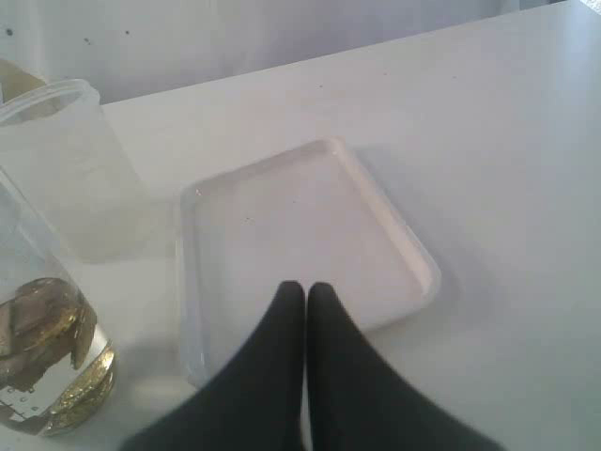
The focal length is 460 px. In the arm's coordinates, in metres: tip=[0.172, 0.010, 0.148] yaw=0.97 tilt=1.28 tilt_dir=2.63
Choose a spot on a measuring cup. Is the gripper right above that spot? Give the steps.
Measuring cup: at (42, 357)
Going straight down, the gripper lands: below the picture
Error right in the picture: about -0.180 m
Error up in the picture: about 0.085 m
Picture right, in the arm's axes = (cos(yaw), sin(yaw)) = (cos(0.97), sin(0.97)) = (0.565, 0.825)
Picture up, in the arm's axes = (-sin(yaw), cos(yaw)) = (-0.825, 0.565)
Move = error right * picture right + error up * picture up = -0.180 * (0.565, 0.825) + 0.085 * (-0.825, 0.565) = (-0.172, -0.100) m
Target = tip + move = (0.172, 0.010) + (-0.172, -0.100) = (0.000, -0.090) m
Length of the move = sqrt((-0.172)^2 + (-0.100)^2) = 0.199 m
Lined up (within 0.02 m)? 0.199 >= 0.02, so no
